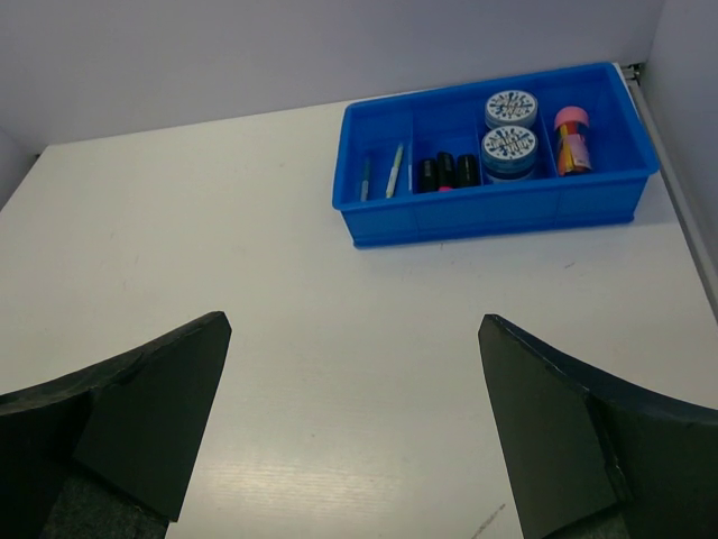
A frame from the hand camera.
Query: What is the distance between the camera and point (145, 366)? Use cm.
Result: about 9.6 centimetres
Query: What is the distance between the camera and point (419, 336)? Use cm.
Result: about 48.8 centimetres
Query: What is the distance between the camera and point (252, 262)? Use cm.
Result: about 60.5 centimetres
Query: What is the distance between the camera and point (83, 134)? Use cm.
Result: about 88.5 centimetres
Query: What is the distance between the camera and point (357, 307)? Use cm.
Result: about 52.7 centimetres
